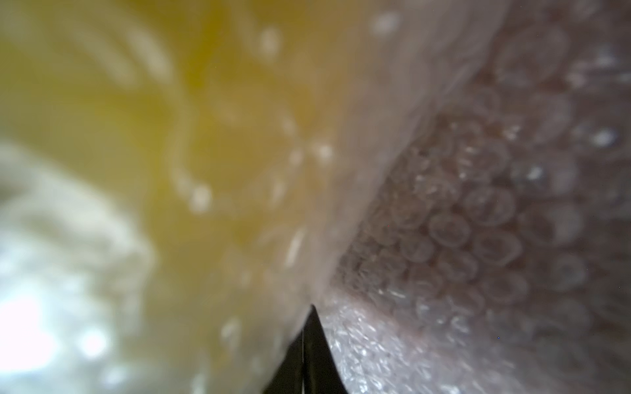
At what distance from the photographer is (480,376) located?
0.071 meters

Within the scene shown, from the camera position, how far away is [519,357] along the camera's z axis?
0.208ft

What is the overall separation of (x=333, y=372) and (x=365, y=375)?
53mm

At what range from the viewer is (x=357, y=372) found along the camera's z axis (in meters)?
0.102

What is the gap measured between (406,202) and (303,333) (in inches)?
2.18

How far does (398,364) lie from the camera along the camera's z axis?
0.287 feet

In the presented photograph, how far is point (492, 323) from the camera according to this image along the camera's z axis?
0.065 metres

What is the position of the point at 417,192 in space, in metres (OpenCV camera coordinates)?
(0.037, 0.000, 0.073)

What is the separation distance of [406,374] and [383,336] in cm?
1.5

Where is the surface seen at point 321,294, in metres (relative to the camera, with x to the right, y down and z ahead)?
(0.008, 0.044, 0.104)

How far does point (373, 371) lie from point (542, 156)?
3.75 inches

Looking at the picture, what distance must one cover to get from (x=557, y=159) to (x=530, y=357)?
51mm

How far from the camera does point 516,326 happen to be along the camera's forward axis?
0.204 feet

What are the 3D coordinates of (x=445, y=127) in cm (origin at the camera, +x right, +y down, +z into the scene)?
(4.4, -1.9, 7.0)

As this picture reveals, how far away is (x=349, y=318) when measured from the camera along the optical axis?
9.7 cm

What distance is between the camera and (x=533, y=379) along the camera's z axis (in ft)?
0.206

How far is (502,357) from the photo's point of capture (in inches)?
2.59

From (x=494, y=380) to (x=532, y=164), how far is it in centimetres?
6.2
